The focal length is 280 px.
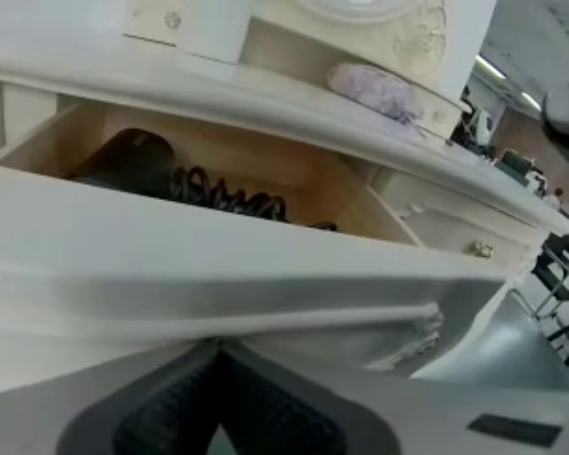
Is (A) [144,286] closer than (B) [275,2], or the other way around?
(A) [144,286]

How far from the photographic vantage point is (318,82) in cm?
53.8

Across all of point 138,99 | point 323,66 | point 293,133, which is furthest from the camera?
point 323,66

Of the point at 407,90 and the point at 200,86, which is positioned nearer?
the point at 200,86

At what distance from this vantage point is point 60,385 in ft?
0.195

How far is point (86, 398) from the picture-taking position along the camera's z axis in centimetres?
5.8

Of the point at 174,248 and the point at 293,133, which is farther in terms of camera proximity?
the point at 293,133

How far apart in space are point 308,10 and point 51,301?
2.085 feet

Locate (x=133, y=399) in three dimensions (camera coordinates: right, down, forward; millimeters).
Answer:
(-36, 46, 61)

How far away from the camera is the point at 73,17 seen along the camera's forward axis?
36.3 cm

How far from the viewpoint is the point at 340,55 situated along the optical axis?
48.7 cm

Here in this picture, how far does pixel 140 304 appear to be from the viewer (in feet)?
0.288

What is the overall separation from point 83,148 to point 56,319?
22.1cm

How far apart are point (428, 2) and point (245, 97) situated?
64.9cm

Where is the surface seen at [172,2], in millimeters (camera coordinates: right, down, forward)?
(-155, -343, 324)

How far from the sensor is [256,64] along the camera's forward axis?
510 millimetres

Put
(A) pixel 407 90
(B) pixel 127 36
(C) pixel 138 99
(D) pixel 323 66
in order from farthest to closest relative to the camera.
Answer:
(D) pixel 323 66, (A) pixel 407 90, (B) pixel 127 36, (C) pixel 138 99

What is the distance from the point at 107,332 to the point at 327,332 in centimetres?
8.9

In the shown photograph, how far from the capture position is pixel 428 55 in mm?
597

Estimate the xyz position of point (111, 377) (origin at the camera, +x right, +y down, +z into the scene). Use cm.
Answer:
(-4.9, 4.7, 7.0)

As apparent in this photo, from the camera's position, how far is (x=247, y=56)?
0.497m

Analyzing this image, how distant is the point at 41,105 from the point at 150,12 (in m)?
0.273

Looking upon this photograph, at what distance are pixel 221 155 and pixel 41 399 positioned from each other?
0.267 m
